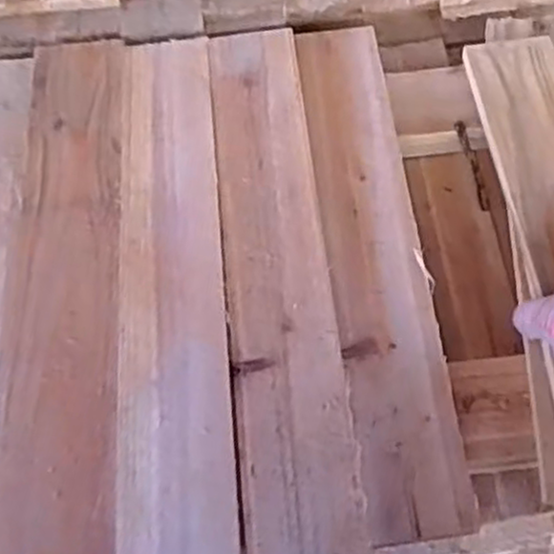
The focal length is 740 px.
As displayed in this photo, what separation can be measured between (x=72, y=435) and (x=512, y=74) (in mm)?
463

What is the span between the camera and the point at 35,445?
1.797ft

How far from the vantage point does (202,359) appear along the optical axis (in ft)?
1.856

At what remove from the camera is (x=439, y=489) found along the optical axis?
51.1 centimetres

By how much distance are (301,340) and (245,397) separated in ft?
0.197

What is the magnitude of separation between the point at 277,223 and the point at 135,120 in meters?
0.175

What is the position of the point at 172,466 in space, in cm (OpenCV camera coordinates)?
(-7.1, 13.3, 53.1)

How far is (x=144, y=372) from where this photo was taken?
0.567 m

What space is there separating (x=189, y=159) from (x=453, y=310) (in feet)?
0.863

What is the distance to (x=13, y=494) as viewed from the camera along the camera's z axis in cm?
53.2

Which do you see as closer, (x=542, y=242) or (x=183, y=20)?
(x=542, y=242)

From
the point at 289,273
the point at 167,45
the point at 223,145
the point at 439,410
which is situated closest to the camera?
the point at 439,410

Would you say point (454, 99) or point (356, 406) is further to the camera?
point (454, 99)

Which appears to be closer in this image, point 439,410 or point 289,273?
point 439,410

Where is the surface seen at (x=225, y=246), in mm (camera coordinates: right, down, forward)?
(-39, -24, 612)

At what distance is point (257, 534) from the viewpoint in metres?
0.500

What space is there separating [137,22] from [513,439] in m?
0.538

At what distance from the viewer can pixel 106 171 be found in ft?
2.186

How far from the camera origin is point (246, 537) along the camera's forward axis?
50.1 cm

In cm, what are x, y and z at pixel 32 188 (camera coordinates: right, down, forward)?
(-20.0, -7.3, 66.0)

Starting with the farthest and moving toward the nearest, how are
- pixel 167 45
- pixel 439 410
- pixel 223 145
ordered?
pixel 167 45 > pixel 223 145 > pixel 439 410

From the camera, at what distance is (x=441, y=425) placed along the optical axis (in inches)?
20.93

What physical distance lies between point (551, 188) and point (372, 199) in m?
0.150
